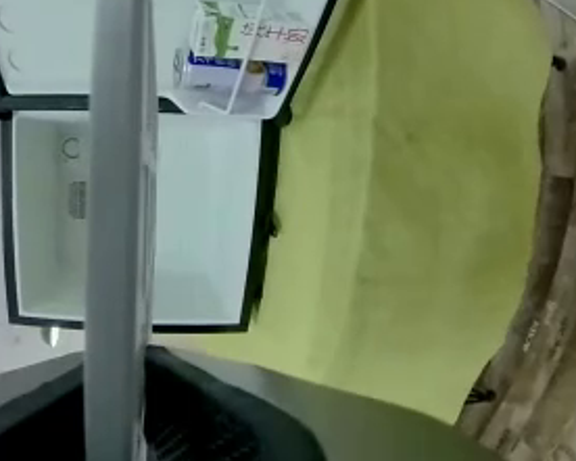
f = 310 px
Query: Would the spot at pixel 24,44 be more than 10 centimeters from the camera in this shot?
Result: yes
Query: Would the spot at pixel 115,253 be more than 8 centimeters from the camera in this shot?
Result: no
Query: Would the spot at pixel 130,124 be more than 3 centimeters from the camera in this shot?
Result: yes
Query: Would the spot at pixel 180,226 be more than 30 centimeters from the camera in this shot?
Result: yes
